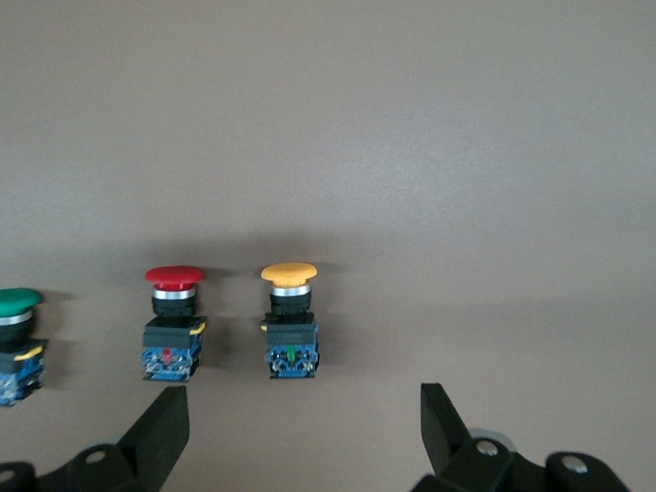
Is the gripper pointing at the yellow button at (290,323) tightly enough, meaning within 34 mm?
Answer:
Yep.
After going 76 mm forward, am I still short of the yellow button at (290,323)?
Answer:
Yep.
